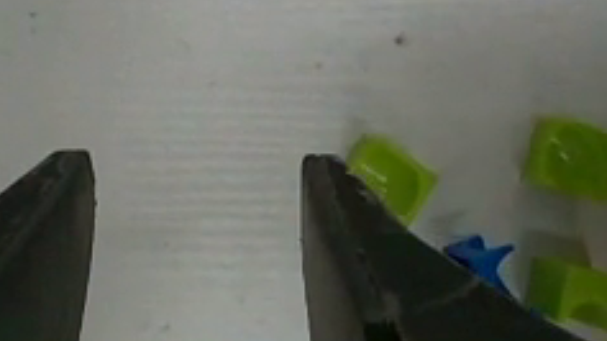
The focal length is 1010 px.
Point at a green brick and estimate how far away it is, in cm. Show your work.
Position in the image: (577, 160)
Edge pixels: (564, 193), (584, 124)
Span in the image = √((584 − 564)² + (193 − 124)²) = 72 px
True span ≈ 1.6 cm
Depth = focal length × true span / span in the image = 1010 × 1.6 / 72 = 22.4 cm
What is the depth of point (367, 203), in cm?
12.0
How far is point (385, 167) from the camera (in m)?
0.217
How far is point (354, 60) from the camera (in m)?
0.225
